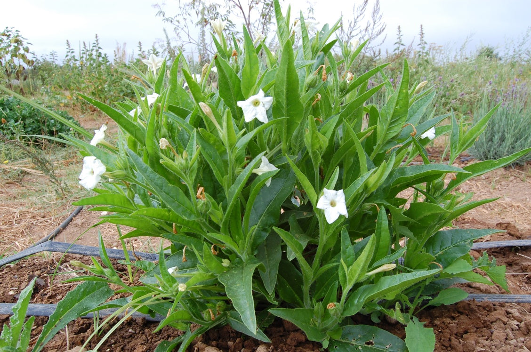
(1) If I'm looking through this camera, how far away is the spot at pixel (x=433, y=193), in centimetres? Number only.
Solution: 78.2
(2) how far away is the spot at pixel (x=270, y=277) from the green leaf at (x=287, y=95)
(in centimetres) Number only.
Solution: 24.4
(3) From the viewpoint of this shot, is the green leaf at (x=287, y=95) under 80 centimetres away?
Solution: Yes
